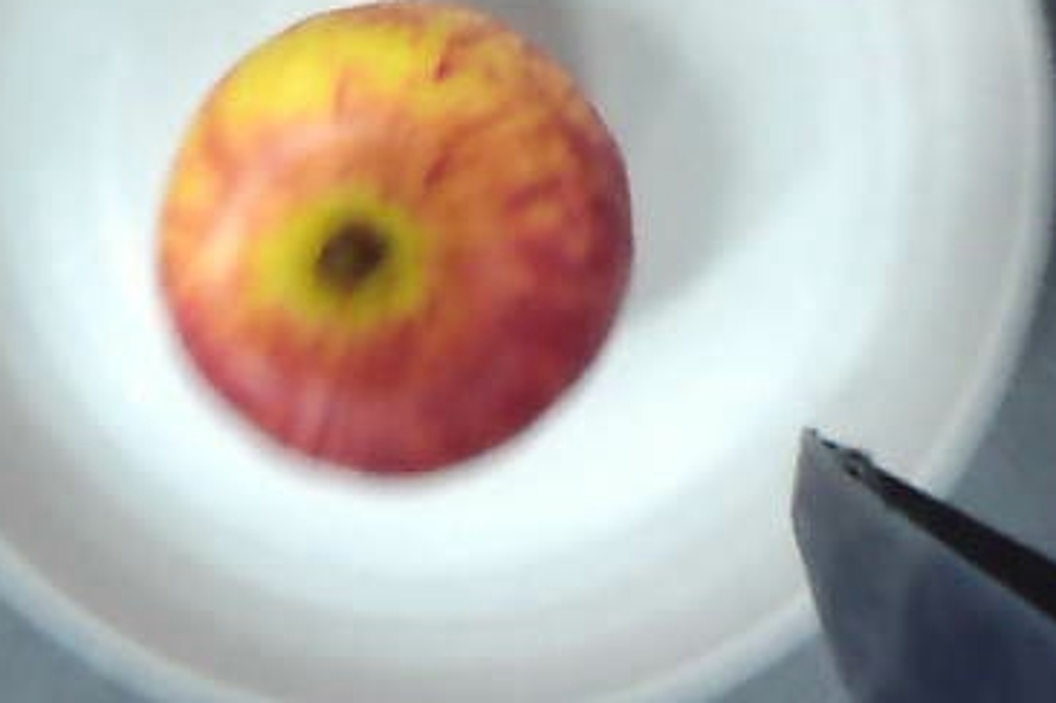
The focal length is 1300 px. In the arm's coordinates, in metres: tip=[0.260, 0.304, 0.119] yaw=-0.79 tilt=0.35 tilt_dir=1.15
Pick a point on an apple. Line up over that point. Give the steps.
Apple: at (397, 232)
Spot straight below the gripper: (412, 390)
Error right in the image ~ -0.003 m
Error up in the image ~ 0.021 m
Image right, in the arm's axes = (cos(yaw), sin(yaw)) = (cos(-0.79), sin(-0.79)) = (0.704, -0.710)
Image up, in the arm's axes = (-sin(yaw), cos(yaw)) = (0.710, 0.704)
Move = error right * image right + error up * image up = -0.003 * (0.704, -0.710) + 0.021 * (0.710, 0.704) = (0.013, 0.017) m
New position = tip + move = (0.260, 0.304) + (0.013, 0.017) = (0.273, 0.321) m
Distance to move = sqrt(0.013**2 + 0.017**2) = 0.021 m
Already lined up (within 0.02 m)? 0.021 >= 0.02, so no
